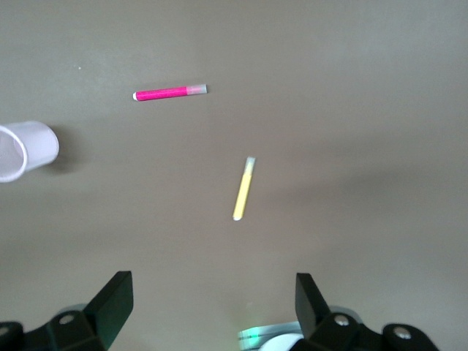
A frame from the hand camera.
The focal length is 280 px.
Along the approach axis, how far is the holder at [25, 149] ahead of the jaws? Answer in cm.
29.4 centimeters.
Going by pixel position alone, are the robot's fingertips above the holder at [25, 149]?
No.
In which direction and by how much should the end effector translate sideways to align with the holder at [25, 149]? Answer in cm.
Left 31.9 centimeters.
